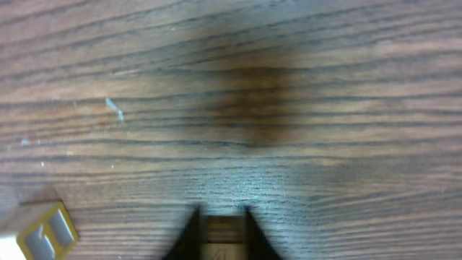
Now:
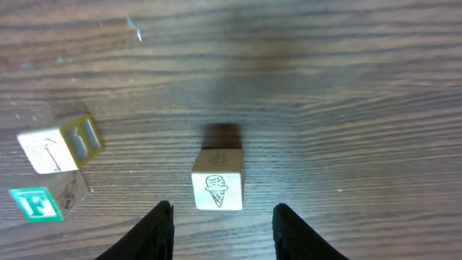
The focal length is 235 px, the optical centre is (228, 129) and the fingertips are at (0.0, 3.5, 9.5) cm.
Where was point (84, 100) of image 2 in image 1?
[56, 185]
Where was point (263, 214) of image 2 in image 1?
out of view
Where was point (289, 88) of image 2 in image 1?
[303, 179]
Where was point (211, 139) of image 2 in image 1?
[210, 233]
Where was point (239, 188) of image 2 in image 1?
out of view
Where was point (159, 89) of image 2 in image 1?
[145, 176]
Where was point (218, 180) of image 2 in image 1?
out of view
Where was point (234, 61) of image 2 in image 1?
[236, 149]
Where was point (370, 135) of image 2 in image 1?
[402, 232]
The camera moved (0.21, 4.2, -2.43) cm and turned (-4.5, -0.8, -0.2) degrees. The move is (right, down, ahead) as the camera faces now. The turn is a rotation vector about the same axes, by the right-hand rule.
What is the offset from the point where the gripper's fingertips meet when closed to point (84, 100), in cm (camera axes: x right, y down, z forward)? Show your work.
Match in image 1: (56, 185)
Lens distortion: small
With the camera's turn undone = (56, 185) rotated by (4.5, 0.8, 0.2) degrees = (63, 165)
Parallax in y = 165 - 100 = 65 px
Pixels from centre = 165 - 129 = 36 px
Depth = (focal length * move down - pixels from centre * move ahead) / parallax = (235 * 4.2 - 36 * (-2.43)) / 65 = (987 - (-87.48)) / 65 = 1074.48 / 65 = 16.5 cm
Right of the camera = (x - centre x) * depth / focal length = (84 - 228) * 16.5 / 235 = -10.1 cm
Down from the camera = (y - centre y) * depth / focal length = (100 - 129) * 16.5 / 235 = -2.0 cm
From the fingertips = (right, down, depth) - fingertips = (-10.1, -2.0, 16.5) - (0.0, 3.5, 9.5) = (-10.1, -5.5, 7.0) cm
Between the fingers? no
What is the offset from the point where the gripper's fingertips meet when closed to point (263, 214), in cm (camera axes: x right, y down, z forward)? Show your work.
Match in image 1: out of view, so can't triangulate
Estimated depth: about 18.6 cm
Right of the camera = (x - centre x) * depth / focal length = (263 - 228) * 18.6 / 235 = 2.8 cm
Down from the camera = (y - centre y) * depth / focal length = (214 - 129) * 18.6 / 235 = 6.7 cm
From the fingertips = (right, down, depth) - fingertips = (2.8, 6.7, 18.6) - (0.0, 3.5, 9.5) = (2.8, 3.2, 9.1) cm
Between the fingers? no
